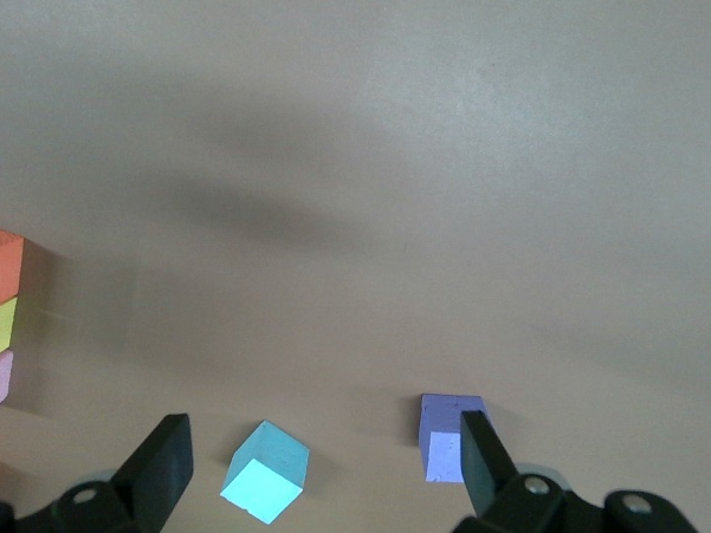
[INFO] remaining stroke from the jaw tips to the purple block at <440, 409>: 278 mm.
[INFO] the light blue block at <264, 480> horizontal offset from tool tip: Left: 78 mm.
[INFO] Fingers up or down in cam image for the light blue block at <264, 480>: Down.
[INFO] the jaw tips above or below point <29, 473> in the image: Above.
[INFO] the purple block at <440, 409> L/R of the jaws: Right.
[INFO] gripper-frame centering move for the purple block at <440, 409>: Right: 96 mm / down: 132 mm.
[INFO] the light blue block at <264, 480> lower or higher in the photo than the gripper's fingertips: Lower.
